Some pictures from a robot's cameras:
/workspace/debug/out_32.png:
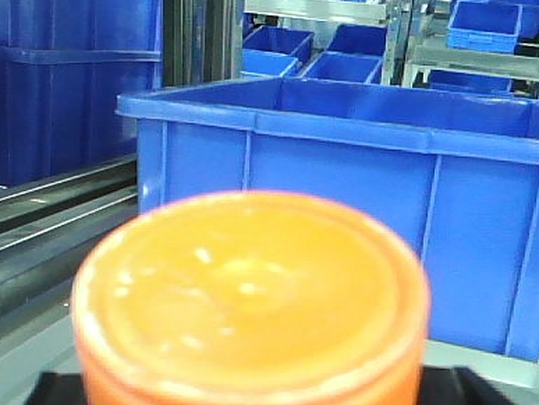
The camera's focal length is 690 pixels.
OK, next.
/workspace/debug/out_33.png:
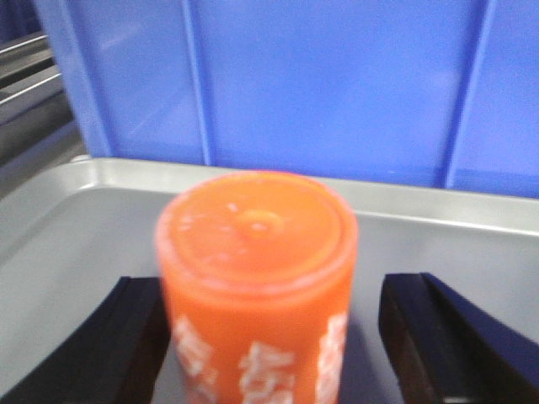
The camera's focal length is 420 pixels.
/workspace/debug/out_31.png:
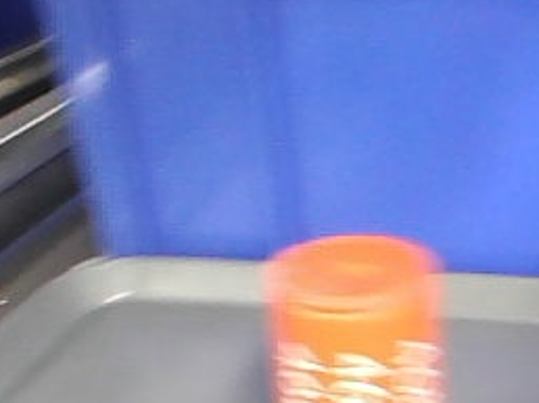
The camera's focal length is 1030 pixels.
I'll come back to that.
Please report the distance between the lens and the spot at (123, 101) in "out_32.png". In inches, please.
20.5 inches
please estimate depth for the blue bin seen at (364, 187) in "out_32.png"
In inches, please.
19.9 inches
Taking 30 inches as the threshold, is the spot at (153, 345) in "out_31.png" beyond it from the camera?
no
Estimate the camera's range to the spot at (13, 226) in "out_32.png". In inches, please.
28.9 inches
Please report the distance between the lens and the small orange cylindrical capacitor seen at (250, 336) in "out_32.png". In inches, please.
3.1 inches
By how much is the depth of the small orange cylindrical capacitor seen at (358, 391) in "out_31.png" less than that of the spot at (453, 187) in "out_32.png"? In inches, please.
7.8 inches
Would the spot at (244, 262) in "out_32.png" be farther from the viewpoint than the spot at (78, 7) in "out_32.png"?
no
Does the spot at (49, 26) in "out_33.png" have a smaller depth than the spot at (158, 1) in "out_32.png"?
yes
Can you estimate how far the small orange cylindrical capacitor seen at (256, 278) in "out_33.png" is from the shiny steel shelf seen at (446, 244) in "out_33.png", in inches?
6.3 inches
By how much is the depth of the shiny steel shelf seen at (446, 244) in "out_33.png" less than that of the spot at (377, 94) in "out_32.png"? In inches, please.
27.6 inches
